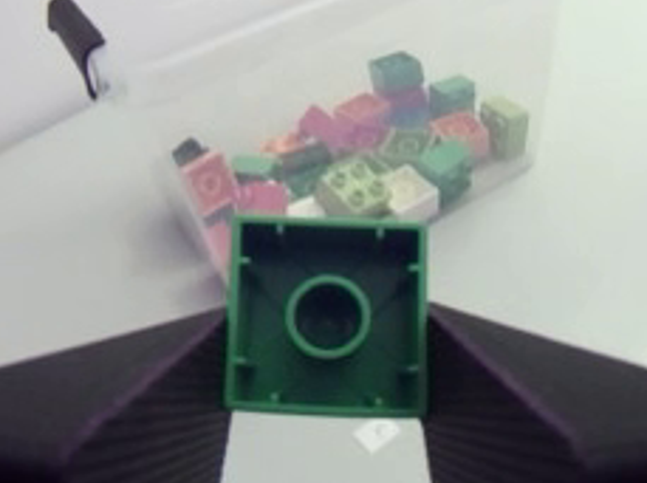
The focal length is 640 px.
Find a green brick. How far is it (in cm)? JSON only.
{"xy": [329, 317], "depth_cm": 10.1}
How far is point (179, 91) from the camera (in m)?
0.237
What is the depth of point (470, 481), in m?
0.069
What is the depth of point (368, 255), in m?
0.105
